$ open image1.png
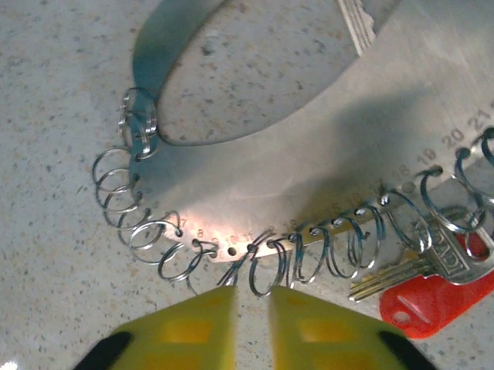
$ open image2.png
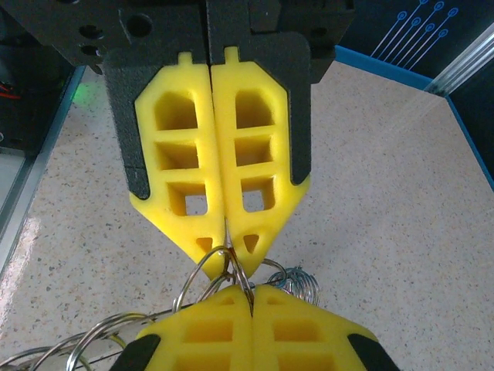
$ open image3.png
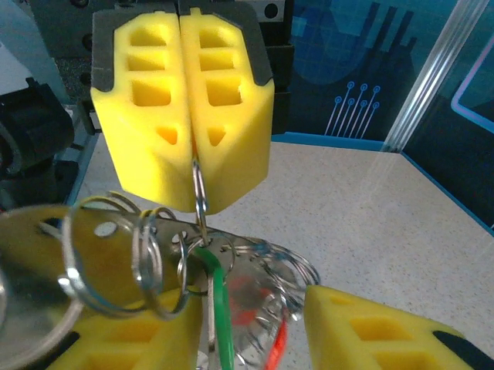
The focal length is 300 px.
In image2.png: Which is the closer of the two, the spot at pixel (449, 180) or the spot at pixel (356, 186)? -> spot at pixel (356, 186)
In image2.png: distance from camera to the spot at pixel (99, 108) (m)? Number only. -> 0.351
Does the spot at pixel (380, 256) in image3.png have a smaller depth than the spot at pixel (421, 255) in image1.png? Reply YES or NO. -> NO
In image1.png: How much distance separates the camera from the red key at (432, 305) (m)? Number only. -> 0.110
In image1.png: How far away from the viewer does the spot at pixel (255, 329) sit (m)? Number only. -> 0.141
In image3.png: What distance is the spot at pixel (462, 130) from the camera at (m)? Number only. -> 0.668
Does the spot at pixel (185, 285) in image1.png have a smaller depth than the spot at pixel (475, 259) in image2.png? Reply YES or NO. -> YES
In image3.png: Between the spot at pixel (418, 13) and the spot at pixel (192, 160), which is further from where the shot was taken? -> spot at pixel (418, 13)
